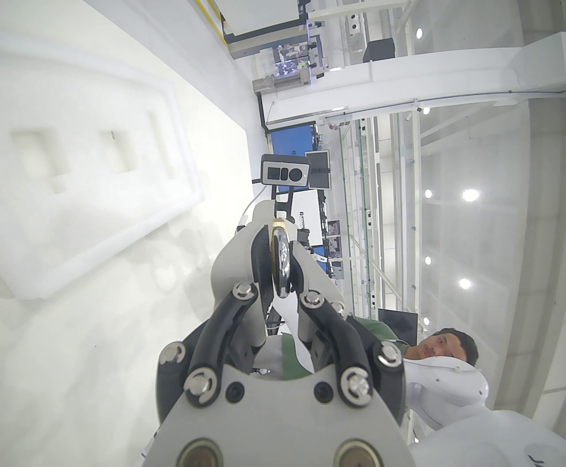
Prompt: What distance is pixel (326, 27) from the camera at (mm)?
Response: Pixel (326, 27) sits about 3861 mm away.

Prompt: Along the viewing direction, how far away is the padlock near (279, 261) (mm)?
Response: Approximately 116 mm.

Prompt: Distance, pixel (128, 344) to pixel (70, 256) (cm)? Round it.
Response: About 16 cm, straight-line.

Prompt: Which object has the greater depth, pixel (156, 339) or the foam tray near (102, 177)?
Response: Looks like pixel (156, 339).

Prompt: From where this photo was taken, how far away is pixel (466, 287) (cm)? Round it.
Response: The depth is 376 cm.

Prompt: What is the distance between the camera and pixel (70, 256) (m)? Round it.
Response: The depth is 0.18 m.

